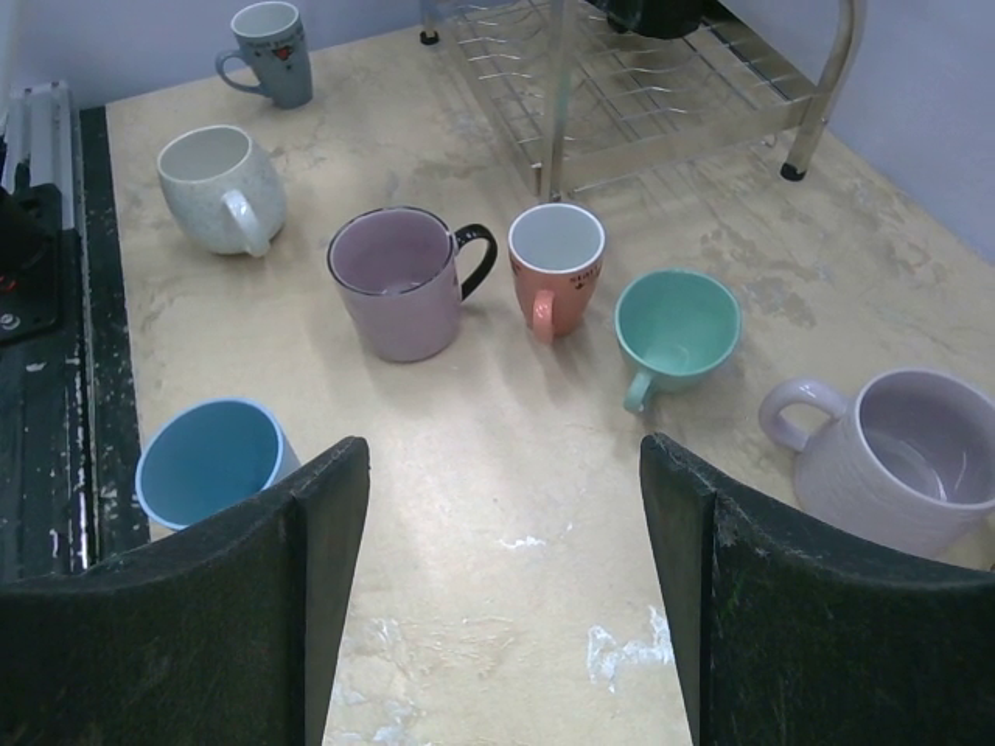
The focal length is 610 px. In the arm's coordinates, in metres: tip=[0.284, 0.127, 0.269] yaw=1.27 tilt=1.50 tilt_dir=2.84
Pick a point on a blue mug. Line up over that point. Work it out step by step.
Blue mug: at (223, 449)
Where the gripper would land: (522, 655)
Gap right in the picture ≈ -0.178 m
Gap up in the picture ≈ 0.103 m
Picture right, in the arm's axes = (cos(yaw), sin(yaw)) = (cos(1.27), sin(1.27)) = (0.296, 0.955)
Picture up, in the arm's axes = (-sin(yaw), cos(yaw)) = (-0.955, 0.296)
Move = gap right × picture right + gap up × picture up = -0.178 × (0.296, 0.955) + 0.103 × (-0.955, 0.296) = (-0.151, -0.140) m
Target = tip + move = (0.284, 0.127) + (-0.151, -0.140) = (0.133, -0.013) m
Distance to move = √((-0.151)² + (-0.140)²) = 0.206 m
Lined up before moving (within 0.02 m)? 0.206 ≥ 0.02, so no
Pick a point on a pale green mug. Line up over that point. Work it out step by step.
Pale green mug: at (678, 319)
Where the gripper would land: (522, 655)
Gap right in the picture ≈ 0.122 m
Gap up in the picture ≈ 0.229 m
Picture right, in the arm's axes = (cos(yaw), sin(yaw)) = (cos(1.27), sin(1.27)) = (0.296, 0.955)
Picture up, in the arm's axes = (-sin(yaw), cos(yaw)) = (-0.955, 0.296)
Move = gap right × picture right + gap up × picture up = 0.122 × (0.296, 0.955) + 0.229 × (-0.955, 0.296) = (-0.183, 0.184) m
Target = tip + move = (0.284, 0.127) + (-0.183, 0.184) = (0.101, 0.311) m
Distance to move = √((-0.183)² + 0.184²) = 0.260 m
Lined up before moving (within 0.02 m)? 0.260 ≥ 0.02, so no
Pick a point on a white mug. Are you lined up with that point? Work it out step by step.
White mug: at (223, 187)
Where the gripper would land: (522, 655)
Gap right in the picture ≈ -0.233 m
Gap up in the picture ≈ 0.333 m
Picture right, in the arm's axes = (cos(yaw), sin(yaw)) = (cos(1.27), sin(1.27)) = (0.296, 0.955)
Picture up, in the arm's axes = (-sin(yaw), cos(yaw)) = (-0.955, 0.296)
Move = gap right × picture right + gap up × picture up = -0.233 × (0.296, 0.955) + 0.333 × (-0.955, 0.296) = (-0.387, -0.124) m
Target = tip + move = (0.284, 0.127) + (-0.387, -0.124) = (-0.103, 0.003) m
Distance to move = √((-0.387)² + (-0.124)²) = 0.406 m
Lined up (within 0.02 m)? 0.406 ≥ 0.02, so no
